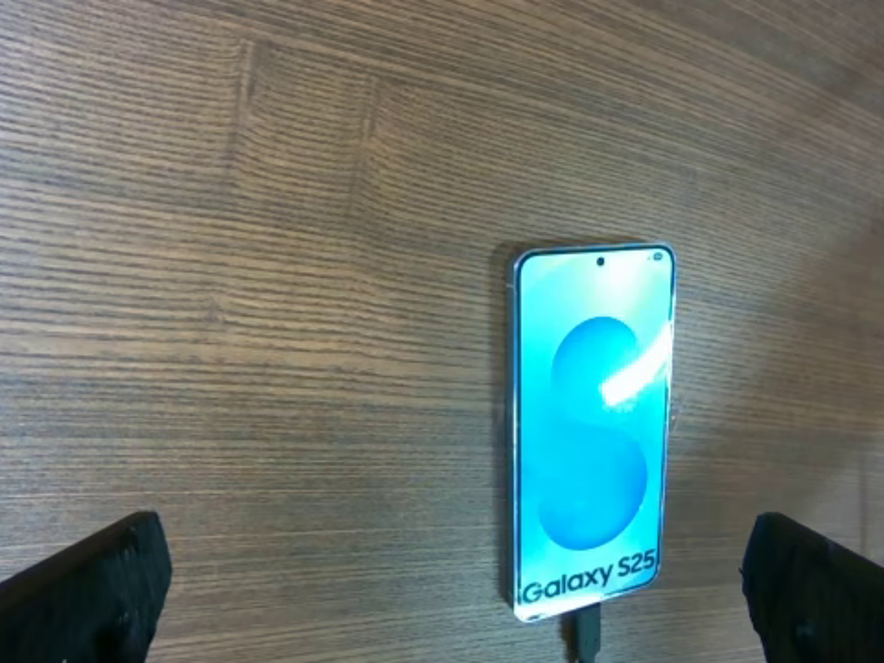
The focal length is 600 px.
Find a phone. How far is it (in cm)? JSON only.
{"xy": [592, 291], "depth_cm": 21.7}
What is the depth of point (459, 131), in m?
0.196
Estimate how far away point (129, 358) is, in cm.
16.8
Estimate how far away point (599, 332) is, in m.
0.222
